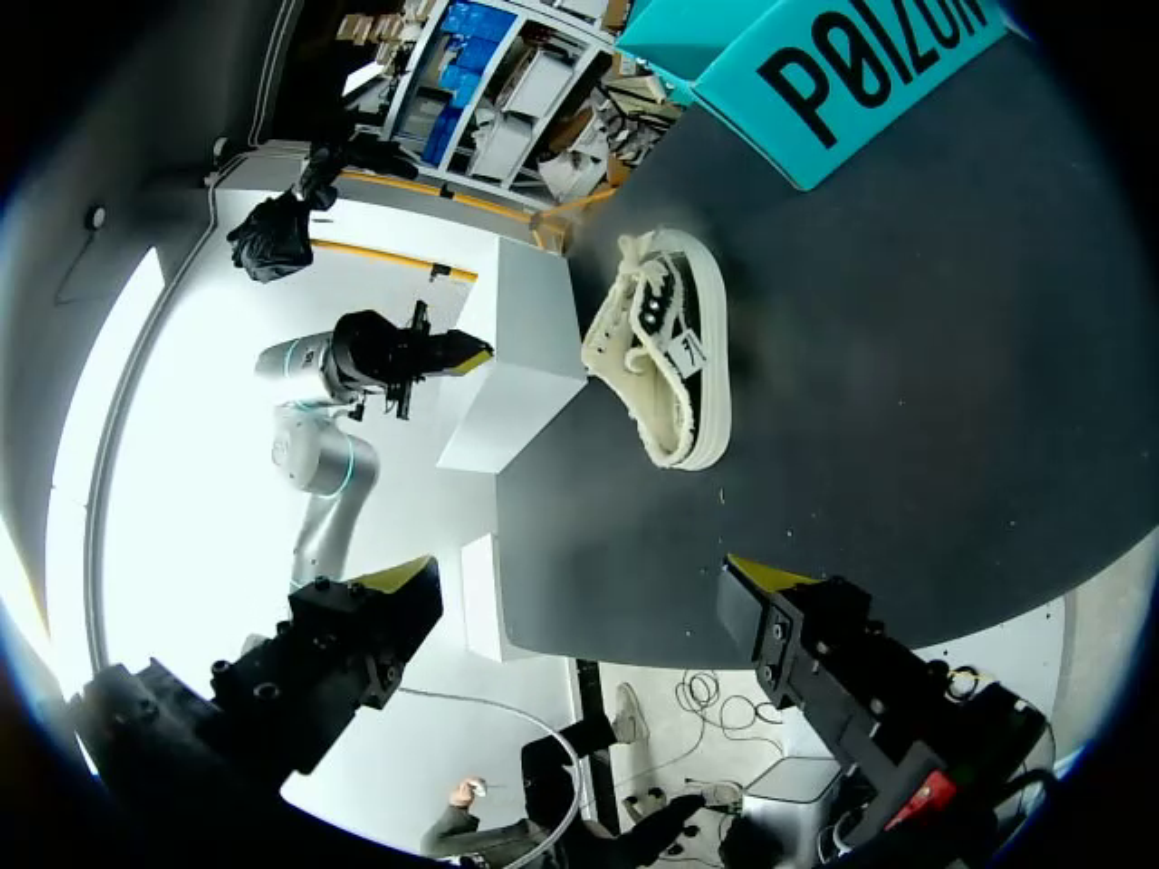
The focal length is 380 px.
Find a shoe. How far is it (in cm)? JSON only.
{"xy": [661, 353], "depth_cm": 29.5}
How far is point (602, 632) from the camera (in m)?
0.44
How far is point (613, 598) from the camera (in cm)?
43.3
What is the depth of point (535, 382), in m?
0.53
